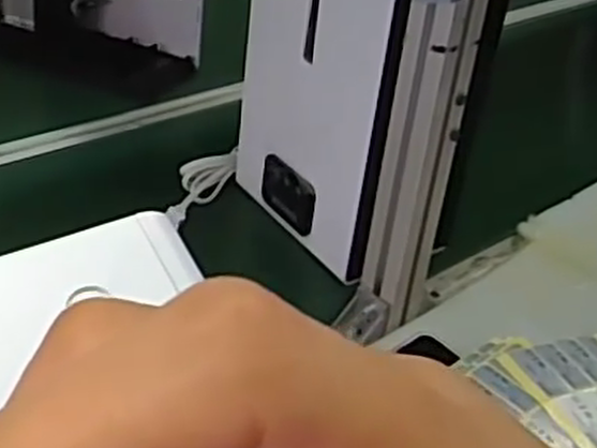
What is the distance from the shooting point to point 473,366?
2.341 ft

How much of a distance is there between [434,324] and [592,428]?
155mm

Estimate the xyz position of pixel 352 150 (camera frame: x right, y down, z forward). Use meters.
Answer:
(0.048, -0.067, 0.757)

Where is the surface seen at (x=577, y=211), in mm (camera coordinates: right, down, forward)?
(302, -15, 920)

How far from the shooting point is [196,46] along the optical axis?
1.178m

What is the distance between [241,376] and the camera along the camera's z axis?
76 millimetres

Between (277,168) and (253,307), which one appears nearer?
(253,307)

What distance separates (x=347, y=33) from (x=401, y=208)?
159 mm

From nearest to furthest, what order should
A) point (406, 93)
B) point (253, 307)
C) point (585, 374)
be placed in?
point (253, 307)
point (406, 93)
point (585, 374)

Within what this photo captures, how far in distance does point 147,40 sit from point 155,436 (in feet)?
3.914

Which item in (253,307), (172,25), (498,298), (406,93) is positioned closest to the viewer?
(253,307)

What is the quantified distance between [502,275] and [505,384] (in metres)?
0.146

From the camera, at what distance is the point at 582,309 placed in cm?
79.9

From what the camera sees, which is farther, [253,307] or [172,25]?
[172,25]

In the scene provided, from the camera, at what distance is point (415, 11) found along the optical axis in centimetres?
61.5

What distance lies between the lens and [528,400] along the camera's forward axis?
680mm

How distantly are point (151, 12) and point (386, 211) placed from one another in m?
0.637

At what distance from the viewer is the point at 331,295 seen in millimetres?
870

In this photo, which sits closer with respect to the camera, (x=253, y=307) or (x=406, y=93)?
(x=253, y=307)

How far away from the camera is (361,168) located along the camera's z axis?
0.752 meters

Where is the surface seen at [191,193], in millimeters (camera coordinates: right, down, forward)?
(-115, -34, 899)

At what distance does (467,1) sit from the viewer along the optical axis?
1.950 feet

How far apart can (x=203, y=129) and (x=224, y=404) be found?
1.141 m
